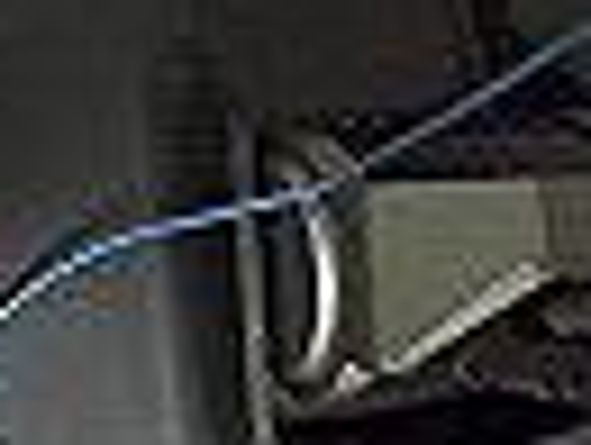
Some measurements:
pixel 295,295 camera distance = 370mm
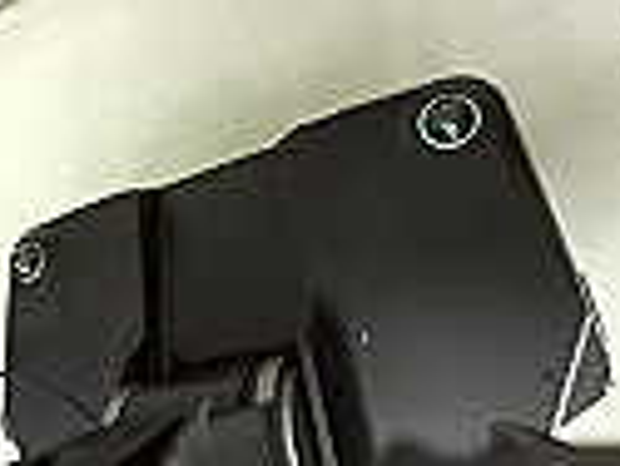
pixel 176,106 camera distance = 856mm
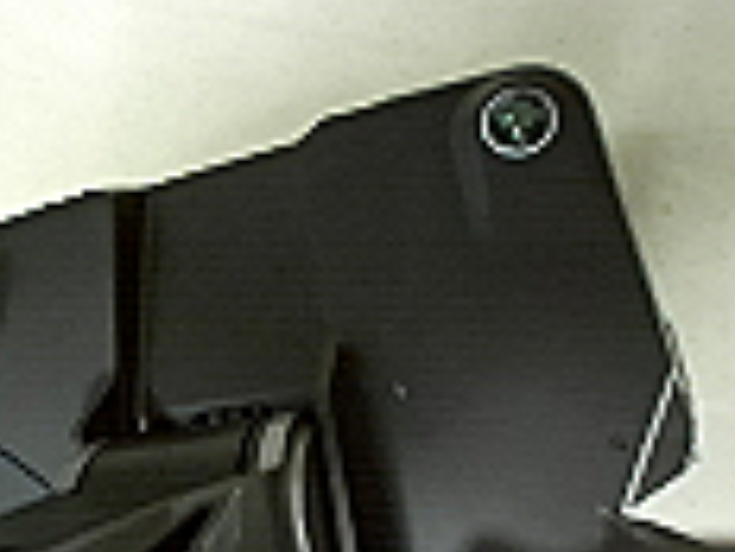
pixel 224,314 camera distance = 495mm
